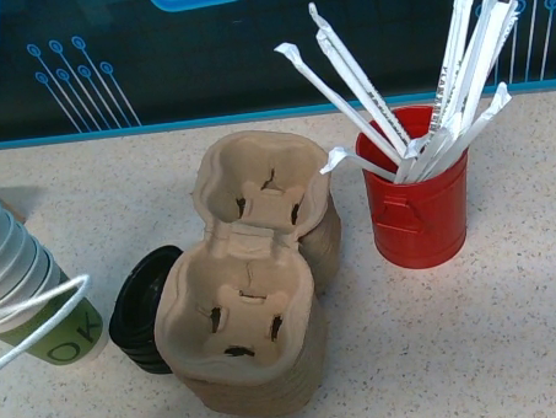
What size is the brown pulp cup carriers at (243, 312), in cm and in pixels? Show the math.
Physical span ≈ 22.5 cm
Endpoints: (229, 412), (270, 133)
Span in pixels = √((270 - 229)² + (412 - 133)²) = 282 px
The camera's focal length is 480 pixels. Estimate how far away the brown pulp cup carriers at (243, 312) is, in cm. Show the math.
Distance from the camera = focal length · physical span / span in pixels = 480 · 22.5 / 282 = 38.3 cm
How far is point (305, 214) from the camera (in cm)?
38.7
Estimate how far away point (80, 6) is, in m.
0.60
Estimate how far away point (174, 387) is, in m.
0.44
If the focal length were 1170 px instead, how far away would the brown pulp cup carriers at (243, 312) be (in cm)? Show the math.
Distance from the camera = focal length · physical span / span in pixels = 1170 · 22.5 / 282 = 93.4 cm
